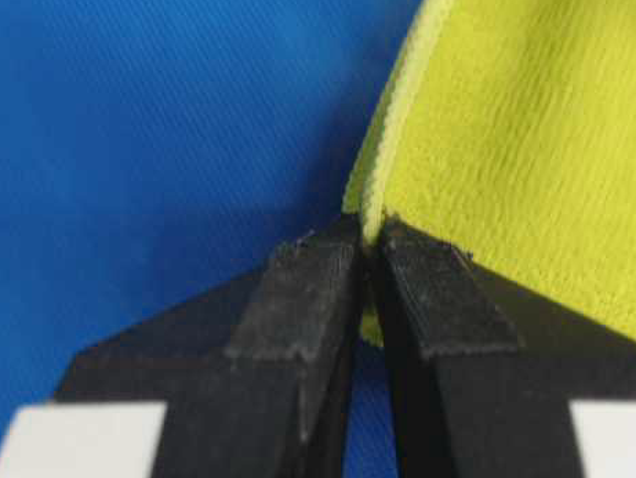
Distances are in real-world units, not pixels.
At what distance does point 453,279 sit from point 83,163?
0.109m

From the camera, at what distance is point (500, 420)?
2.82 inches

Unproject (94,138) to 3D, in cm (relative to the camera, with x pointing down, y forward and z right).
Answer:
(-2.2, 19.3, -4.9)

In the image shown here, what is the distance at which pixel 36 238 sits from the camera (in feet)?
0.614

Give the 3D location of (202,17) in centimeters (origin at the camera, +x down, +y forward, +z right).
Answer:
(-4.9, 19.2, -2.5)

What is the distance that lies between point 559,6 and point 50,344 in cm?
12.2

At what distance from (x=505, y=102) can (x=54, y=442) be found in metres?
0.123

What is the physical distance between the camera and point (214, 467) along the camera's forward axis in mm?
67

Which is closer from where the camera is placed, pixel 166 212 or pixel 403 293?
pixel 403 293

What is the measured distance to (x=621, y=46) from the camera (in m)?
0.169

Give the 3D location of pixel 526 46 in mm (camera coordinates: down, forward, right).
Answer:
(-38, 171, 41)

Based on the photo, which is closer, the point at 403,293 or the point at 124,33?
the point at 403,293

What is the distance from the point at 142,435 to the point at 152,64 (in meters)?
0.136

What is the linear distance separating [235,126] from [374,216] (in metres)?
0.051

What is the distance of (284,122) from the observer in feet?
0.611

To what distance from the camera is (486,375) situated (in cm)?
7.8

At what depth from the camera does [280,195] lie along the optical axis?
0.183 meters

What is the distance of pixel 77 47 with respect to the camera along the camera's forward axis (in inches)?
7.71

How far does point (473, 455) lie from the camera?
0.223 feet

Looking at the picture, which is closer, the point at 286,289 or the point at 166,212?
the point at 286,289

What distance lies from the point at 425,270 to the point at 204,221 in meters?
0.080
